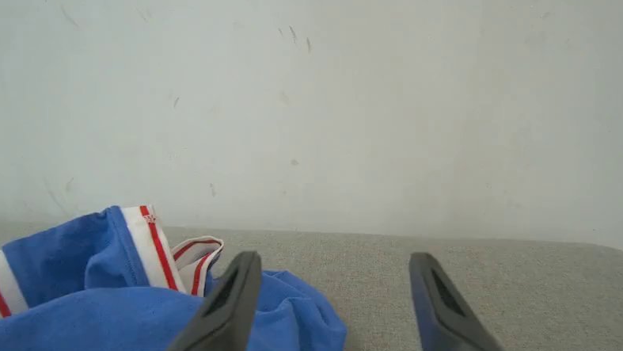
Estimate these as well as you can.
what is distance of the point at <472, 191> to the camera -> 0.520 m
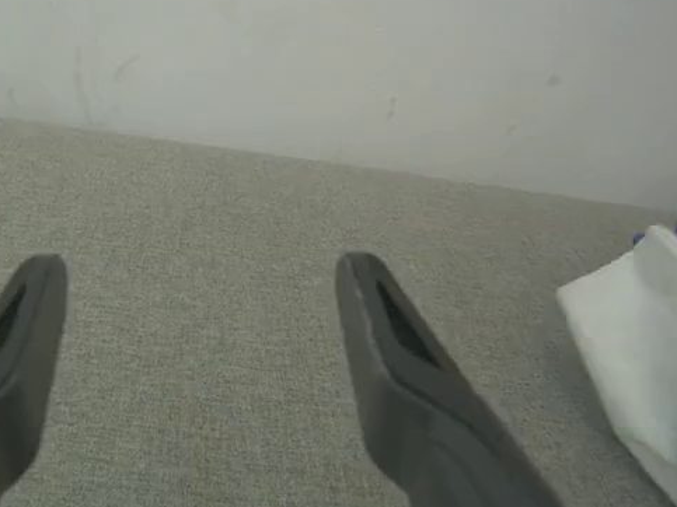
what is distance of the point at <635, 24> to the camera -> 0.571 m
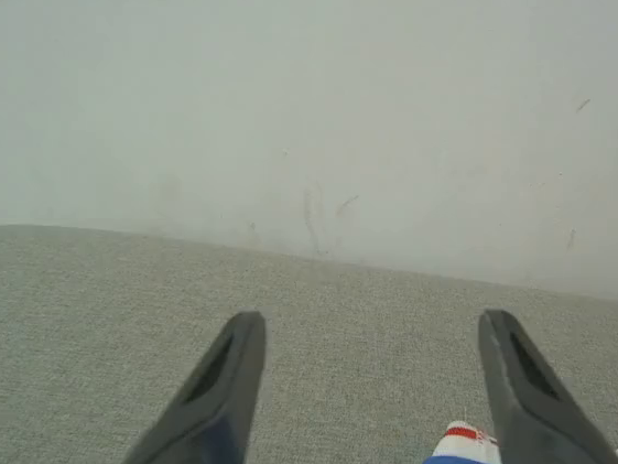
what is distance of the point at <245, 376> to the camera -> 0.092 m
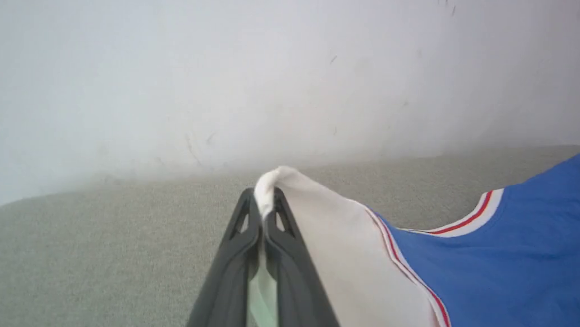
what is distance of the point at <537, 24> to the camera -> 0.450 m
